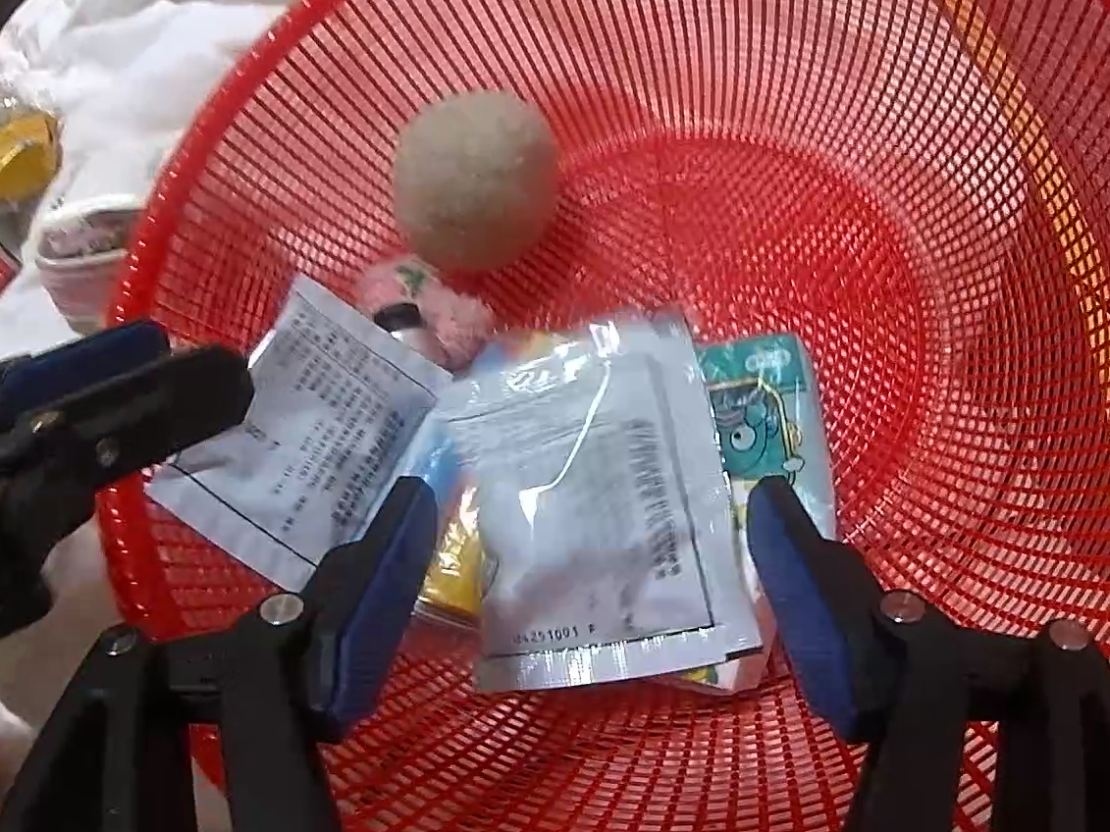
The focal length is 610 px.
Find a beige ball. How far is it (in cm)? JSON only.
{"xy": [475, 176], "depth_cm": 21.3}
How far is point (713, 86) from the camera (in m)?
0.238
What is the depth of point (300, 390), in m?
0.163
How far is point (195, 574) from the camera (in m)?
0.125
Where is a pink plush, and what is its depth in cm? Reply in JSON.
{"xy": [458, 318], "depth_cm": 21.0}
